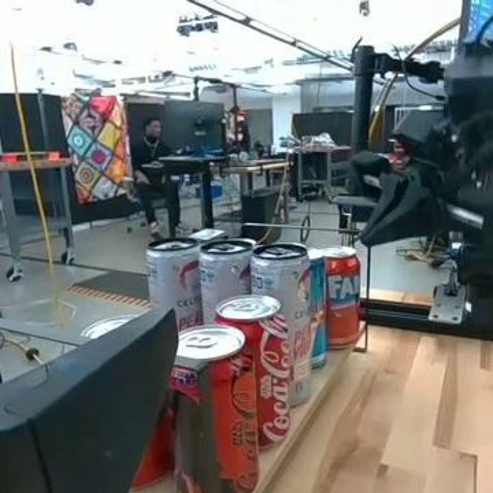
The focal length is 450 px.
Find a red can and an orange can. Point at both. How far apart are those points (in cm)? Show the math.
Red can: at (248, 312), depth ≈ 36.2 cm
Orange can: at (343, 262), depth ≈ 53.8 cm
Offset in the image plane ≈ 10.1 cm
Depth offset = 53.8 − 36.2 = 17.6 cm
Total distance = √(offset in the image plane² + depth offset²) = √(10.1² + 17.6²) = 20.3 cm
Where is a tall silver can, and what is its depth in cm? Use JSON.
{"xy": [278, 266], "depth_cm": 40.5}
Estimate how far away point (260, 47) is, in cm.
543.2
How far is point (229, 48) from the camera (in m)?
5.437
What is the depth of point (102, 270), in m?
3.912
